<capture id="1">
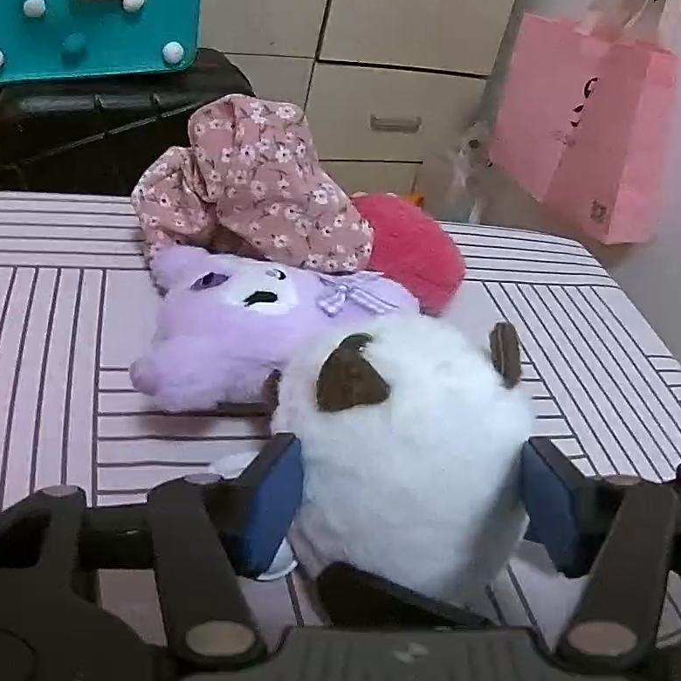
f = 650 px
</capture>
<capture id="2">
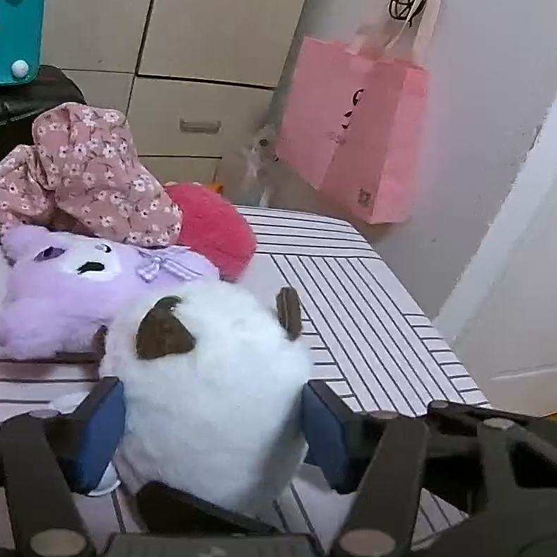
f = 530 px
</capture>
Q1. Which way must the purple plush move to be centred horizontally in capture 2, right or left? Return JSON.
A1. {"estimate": "right"}

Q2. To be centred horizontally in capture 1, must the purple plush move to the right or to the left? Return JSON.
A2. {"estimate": "right"}

